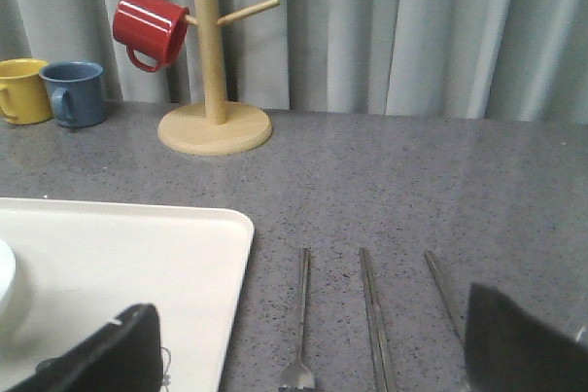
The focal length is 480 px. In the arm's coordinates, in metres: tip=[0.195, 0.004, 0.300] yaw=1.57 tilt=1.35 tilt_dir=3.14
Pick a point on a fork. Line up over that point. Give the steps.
Fork: at (296, 382)
Where the gripper would land: below the picture
Gap right in the picture ~ -0.015 m
Gap up in the picture ~ 0.129 m
Picture right, in the arm's axes = (cos(yaw), sin(yaw)) = (cos(1.57), sin(1.57)) = (0.001, 1.000)
Picture up, in the arm's axes = (-sin(yaw), cos(yaw)) = (-1.000, 0.001)
Move = gap right * picture right + gap up * picture up = -0.015 * (0.001, 1.000) + 0.129 * (-1.000, 0.001) = (-0.129, -0.015) m
Target = tip + move = (0.195, 0.004) + (-0.129, -0.015) = (0.066, -0.011) m
Length of the move = sqrt((-0.129)**2 + (-0.015)**2) = 0.130 m
Already lined up (within 0.02 m)? 0.130 >= 0.02, so no
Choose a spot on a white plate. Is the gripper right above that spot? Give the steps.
White plate: at (93, 259)
Where the gripper would land: below the picture
Gap right in the picture ~ -0.196 m
Gap up in the picture ~ 0.248 m
Picture right, in the arm's axes = (cos(yaw), sin(yaw)) = (cos(1.57), sin(1.57)) = (0.001, 1.000)
Picture up, in the arm's axes = (-sin(yaw), cos(yaw)) = (-1.000, 0.001)
Move = gap right * picture right + gap up * picture up = -0.196 * (0.001, 1.000) + 0.248 * (-1.000, 0.001) = (-0.248, -0.196) m
Target = tip + move = (0.195, 0.004) + (-0.248, -0.196) = (-0.053, -0.192) m
Length of the move = sqrt((-0.248)**2 + (-0.196)**2) = 0.316 m
Lined up (within 0.02 m)? 0.316 >= 0.02, so no
